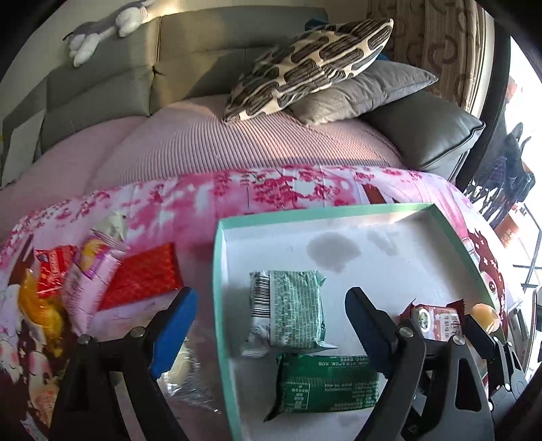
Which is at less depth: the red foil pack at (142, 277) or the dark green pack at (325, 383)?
Comparing the red foil pack at (142, 277) and the dark green pack at (325, 383), the smaller distance from the camera belongs to the dark green pack.
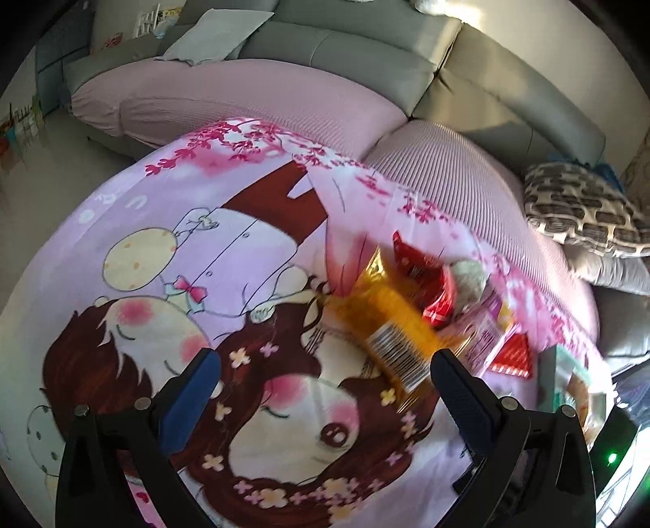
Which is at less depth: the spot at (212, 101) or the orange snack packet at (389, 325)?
Comparing the spot at (212, 101) and the orange snack packet at (389, 325), the smaller distance from the camera belongs to the orange snack packet at (389, 325).
